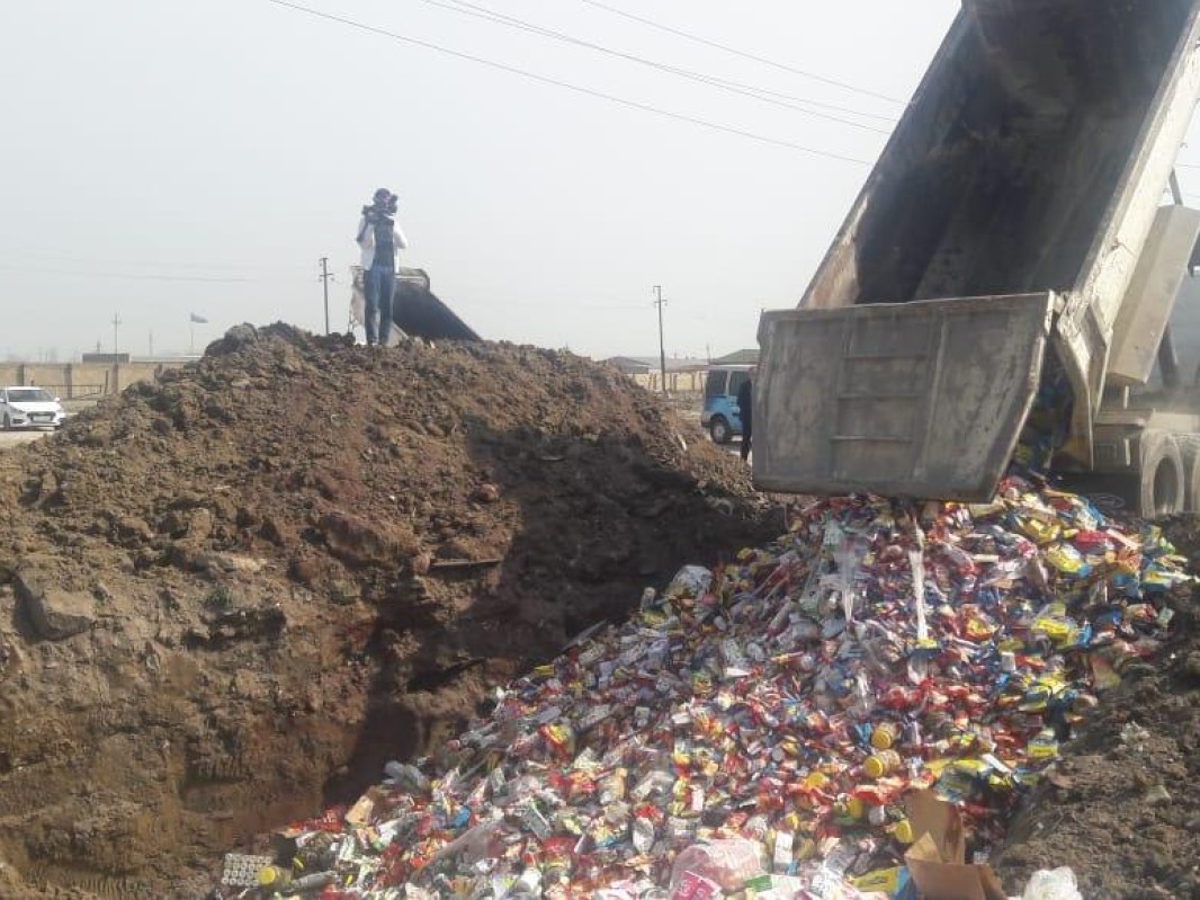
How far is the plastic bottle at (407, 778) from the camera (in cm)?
598.0
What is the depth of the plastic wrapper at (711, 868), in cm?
424.2
